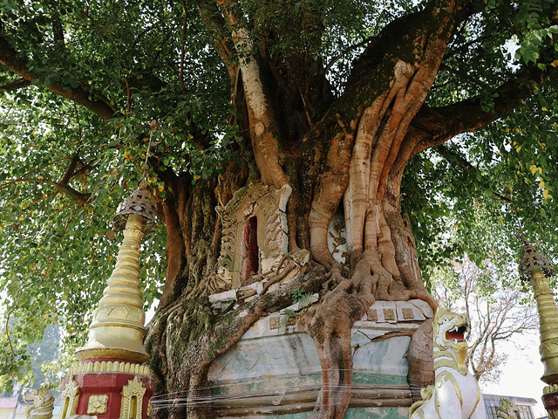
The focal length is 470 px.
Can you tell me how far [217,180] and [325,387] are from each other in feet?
13.3

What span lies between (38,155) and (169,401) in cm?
560

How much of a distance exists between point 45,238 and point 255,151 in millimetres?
3986

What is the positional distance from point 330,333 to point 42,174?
6987 millimetres

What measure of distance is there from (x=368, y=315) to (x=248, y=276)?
1959mm

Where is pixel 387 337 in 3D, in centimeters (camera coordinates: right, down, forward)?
(117, 137, 503)

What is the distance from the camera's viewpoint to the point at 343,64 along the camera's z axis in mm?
8427

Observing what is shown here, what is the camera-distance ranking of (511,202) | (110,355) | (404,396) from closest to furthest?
(110,355), (404,396), (511,202)

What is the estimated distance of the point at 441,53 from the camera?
6.42 meters

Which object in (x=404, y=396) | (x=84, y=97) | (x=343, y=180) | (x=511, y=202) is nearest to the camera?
(x=404, y=396)

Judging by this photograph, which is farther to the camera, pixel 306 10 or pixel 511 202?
pixel 511 202

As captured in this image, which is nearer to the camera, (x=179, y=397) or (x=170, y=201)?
(x=179, y=397)

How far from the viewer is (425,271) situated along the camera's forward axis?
1096 centimetres

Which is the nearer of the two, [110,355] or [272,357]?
[110,355]

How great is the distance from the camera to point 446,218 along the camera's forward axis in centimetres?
1309

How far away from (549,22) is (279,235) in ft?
14.0

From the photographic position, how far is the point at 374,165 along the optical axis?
21.1ft

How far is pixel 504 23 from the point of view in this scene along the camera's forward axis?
7138 mm

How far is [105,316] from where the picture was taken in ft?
12.7

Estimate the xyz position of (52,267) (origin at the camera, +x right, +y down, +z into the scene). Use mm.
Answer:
(-4044, 1037, 8483)

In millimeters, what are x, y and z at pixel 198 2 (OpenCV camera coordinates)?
(-1313, -3375, 7691)

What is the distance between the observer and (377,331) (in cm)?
498

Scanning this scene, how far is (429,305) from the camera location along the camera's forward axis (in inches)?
212
